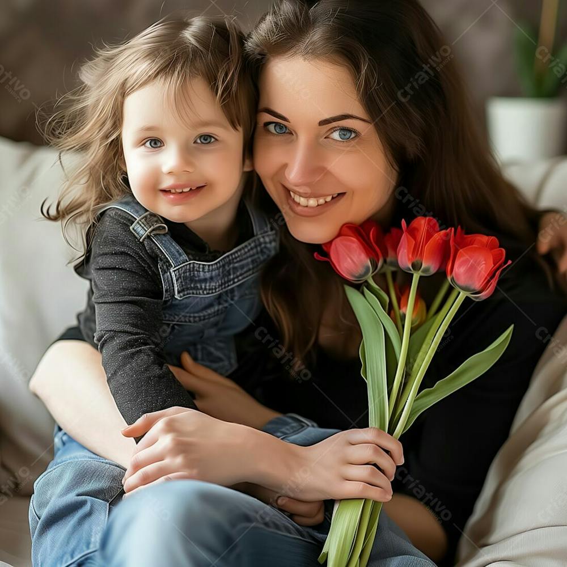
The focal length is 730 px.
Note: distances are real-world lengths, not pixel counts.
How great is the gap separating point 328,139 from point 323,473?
45 cm

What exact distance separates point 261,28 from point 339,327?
1.56 ft

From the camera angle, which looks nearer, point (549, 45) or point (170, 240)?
point (170, 240)

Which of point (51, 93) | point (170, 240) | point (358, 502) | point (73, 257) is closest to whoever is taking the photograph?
point (358, 502)

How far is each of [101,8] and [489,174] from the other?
3.41ft

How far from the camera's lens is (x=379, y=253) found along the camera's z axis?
0.95 m

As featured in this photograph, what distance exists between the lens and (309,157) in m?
0.99

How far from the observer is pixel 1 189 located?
1384 millimetres

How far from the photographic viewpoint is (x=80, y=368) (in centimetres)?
108

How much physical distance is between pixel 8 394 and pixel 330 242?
624 mm

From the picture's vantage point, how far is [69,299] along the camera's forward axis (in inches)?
51.3

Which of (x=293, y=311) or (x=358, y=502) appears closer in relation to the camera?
(x=358, y=502)

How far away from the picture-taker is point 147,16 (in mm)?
1753

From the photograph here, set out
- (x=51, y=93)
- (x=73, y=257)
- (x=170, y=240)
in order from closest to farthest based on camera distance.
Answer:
(x=170, y=240) → (x=73, y=257) → (x=51, y=93)

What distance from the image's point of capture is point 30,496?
4.00ft

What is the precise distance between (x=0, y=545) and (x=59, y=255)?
1.66 ft

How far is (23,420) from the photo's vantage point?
1253 mm

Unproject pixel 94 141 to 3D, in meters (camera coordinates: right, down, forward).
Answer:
(-0.26, -0.20, 1.02)

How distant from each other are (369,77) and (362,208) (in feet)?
0.63

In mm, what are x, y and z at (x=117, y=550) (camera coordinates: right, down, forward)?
(-161, 259, 706)

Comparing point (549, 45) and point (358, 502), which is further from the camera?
point (549, 45)

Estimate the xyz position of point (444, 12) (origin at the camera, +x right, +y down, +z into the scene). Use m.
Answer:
(0.42, -0.71, 1.90)

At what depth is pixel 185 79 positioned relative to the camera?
91cm
